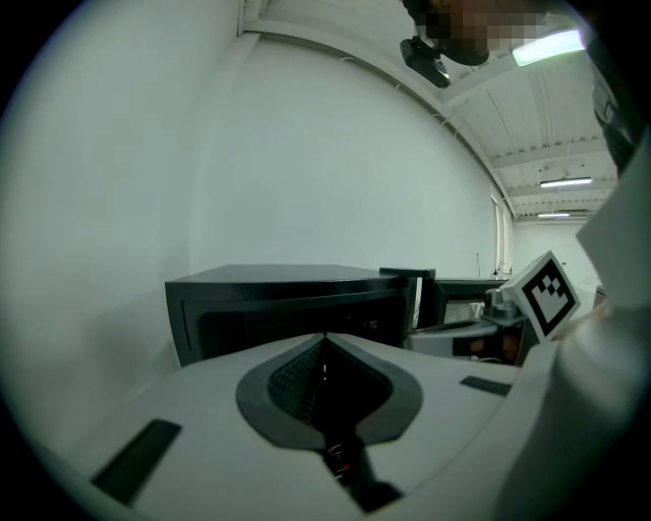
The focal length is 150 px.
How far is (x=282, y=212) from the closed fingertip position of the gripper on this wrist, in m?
0.60

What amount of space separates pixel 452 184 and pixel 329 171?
4.605ft

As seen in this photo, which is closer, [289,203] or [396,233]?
[289,203]

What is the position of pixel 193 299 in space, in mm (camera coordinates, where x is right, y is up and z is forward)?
(-133, -41, 124)

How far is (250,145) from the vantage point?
0.55 m

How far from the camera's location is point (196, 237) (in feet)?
1.60

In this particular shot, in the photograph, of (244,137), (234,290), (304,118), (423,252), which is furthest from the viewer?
(423,252)

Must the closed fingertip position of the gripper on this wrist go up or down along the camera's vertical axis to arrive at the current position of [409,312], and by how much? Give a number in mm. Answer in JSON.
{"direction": "down", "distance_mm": 44}

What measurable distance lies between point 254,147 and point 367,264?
31.28 inches

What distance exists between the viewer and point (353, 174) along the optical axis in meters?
0.76

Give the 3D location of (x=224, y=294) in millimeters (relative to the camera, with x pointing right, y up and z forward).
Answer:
(-103, -35, 137)

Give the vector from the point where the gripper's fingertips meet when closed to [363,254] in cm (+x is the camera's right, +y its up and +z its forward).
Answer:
(19.0, 7.8, 68.6)

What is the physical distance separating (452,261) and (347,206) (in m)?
1.20

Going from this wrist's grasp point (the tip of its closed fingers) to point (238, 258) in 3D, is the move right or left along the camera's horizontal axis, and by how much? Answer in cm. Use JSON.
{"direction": "left", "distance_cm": 35.4}

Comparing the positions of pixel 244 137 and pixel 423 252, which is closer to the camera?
pixel 244 137

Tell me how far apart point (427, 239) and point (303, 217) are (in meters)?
0.94

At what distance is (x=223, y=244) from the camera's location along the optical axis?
534mm

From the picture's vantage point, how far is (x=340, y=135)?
2.361 ft

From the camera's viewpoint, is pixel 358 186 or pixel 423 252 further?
pixel 423 252

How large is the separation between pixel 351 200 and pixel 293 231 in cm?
34.3

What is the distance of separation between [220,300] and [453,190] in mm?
1913

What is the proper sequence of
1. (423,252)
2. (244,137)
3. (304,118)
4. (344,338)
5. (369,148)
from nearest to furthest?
1. (344,338)
2. (244,137)
3. (304,118)
4. (369,148)
5. (423,252)

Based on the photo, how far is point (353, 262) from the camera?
0.77m

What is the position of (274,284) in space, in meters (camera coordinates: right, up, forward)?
(-0.055, -0.026, 0.157)

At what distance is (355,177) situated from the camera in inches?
29.98

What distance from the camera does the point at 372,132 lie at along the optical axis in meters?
0.81

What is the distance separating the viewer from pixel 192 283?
124 millimetres
